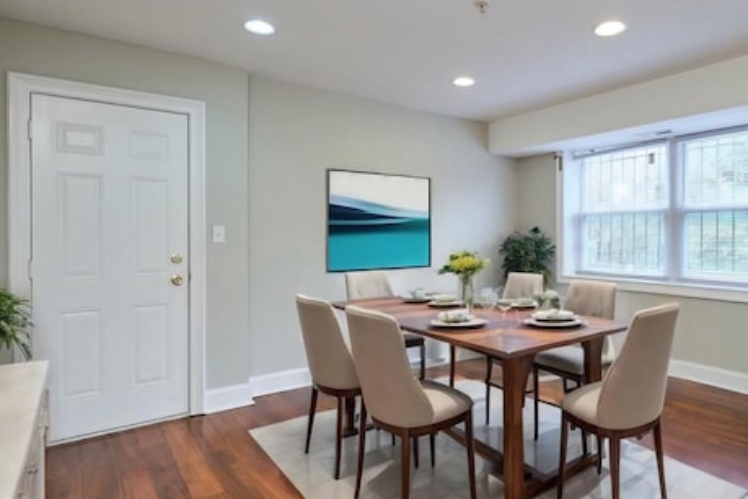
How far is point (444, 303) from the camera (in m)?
3.197
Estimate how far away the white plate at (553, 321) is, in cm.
253.1
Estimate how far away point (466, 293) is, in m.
2.982
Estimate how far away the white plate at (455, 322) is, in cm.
254.3
